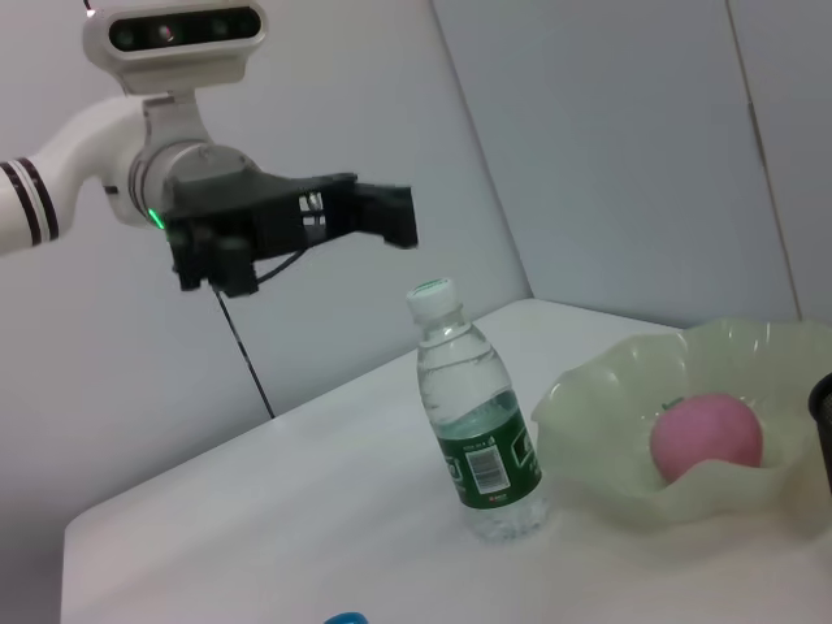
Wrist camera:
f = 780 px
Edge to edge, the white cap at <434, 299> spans 3 cm.
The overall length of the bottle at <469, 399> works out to 18 cm.
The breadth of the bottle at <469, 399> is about 6 cm.
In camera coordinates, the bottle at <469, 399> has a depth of 50 cm.
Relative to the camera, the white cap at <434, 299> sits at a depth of 49 cm.
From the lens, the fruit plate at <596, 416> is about 58 cm away.
